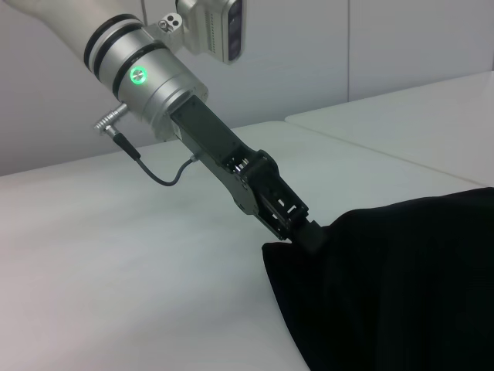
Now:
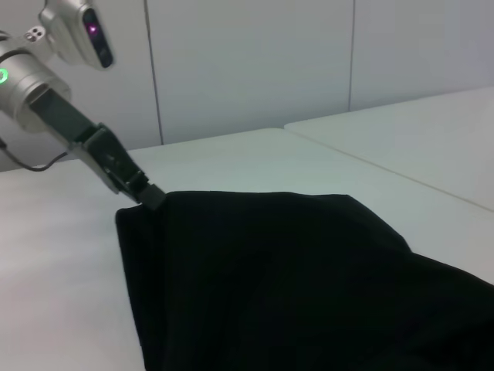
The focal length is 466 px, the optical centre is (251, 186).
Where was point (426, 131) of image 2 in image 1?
[426, 117]
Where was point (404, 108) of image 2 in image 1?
[403, 96]
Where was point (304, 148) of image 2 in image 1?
[307, 139]
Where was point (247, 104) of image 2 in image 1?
[248, 99]
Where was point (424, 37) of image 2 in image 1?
[420, 25]
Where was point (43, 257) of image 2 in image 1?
[59, 253]
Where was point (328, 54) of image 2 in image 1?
[325, 46]
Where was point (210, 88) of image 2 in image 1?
[210, 84]
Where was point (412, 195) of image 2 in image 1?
[416, 177]
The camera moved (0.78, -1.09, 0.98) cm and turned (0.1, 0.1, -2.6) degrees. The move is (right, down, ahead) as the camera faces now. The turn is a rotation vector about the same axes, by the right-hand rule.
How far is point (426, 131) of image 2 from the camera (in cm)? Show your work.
In image 1: (426, 117)
Lens distortion: small
Corrected for the turn = (426, 117) rotated by (-0.1, -0.1, 2.6) degrees = (428, 126)
Shift in y = 126 - 131 = -5 px, too small to triangulate
Depth ~ 80.3 cm
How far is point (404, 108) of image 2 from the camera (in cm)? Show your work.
In image 1: (403, 96)
Lens distortion: small
Corrected for the turn = (403, 96) rotated by (-0.1, -0.1, 2.6) degrees = (406, 104)
Shift in y = 104 - 108 = -4 px, too small to triangulate
Depth ~ 97.6 cm
